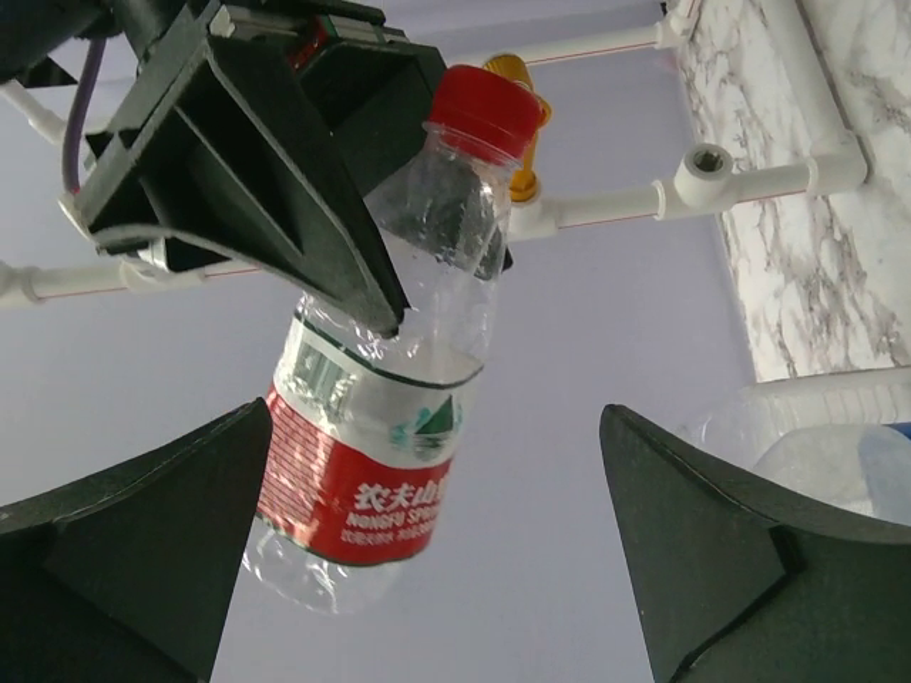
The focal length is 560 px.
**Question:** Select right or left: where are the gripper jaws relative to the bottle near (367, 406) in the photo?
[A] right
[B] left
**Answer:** [A] right

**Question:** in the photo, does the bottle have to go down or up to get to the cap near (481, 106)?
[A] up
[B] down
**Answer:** [A] up

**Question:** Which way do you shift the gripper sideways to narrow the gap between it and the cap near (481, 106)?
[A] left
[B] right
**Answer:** [B] right

